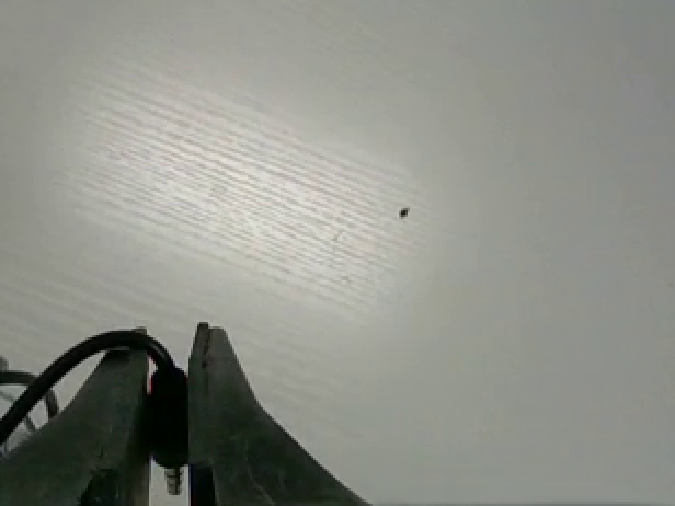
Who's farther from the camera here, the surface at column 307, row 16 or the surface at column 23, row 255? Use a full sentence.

Of the surface at column 307, row 16 and the surface at column 23, row 255, the one farther from the camera is the surface at column 307, row 16.

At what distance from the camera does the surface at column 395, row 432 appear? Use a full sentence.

The distance from the camera to the surface at column 395, row 432 is 36.0 centimeters.

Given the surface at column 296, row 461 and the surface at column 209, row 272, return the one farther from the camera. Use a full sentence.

Between the surface at column 296, row 461 and the surface at column 209, row 272, the one lying at greater depth is the surface at column 209, row 272.

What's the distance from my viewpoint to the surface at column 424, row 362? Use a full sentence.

Seen from the camera, the surface at column 424, row 362 lies at a depth of 36.9 centimeters.

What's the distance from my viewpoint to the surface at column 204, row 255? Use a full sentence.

The camera depth at the surface at column 204, row 255 is 33.8 centimeters.

